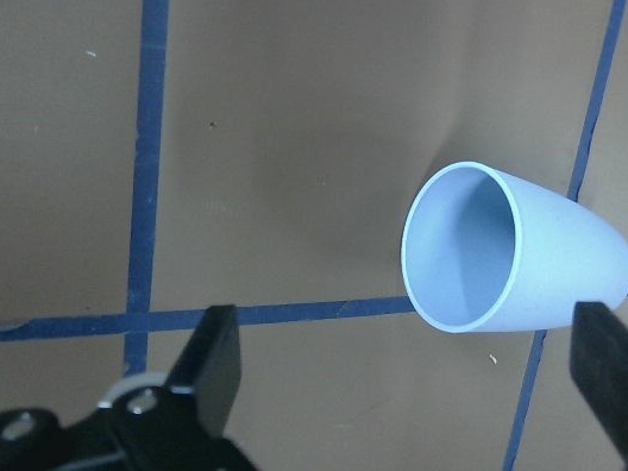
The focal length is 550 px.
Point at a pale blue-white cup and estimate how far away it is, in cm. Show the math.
Location: (501, 253)
Endpoints: (406, 226), (616, 305)
Span in the image = sqrt((616 - 406)**2 + (305 - 226)**2) = 224 px
True span ~ 11.1 cm
Distance = focal length * true span / span in the image = 550 * 11.1 / 224 = 27.3 cm
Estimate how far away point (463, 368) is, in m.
0.312
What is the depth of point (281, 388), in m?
0.269
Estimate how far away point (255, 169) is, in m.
0.241
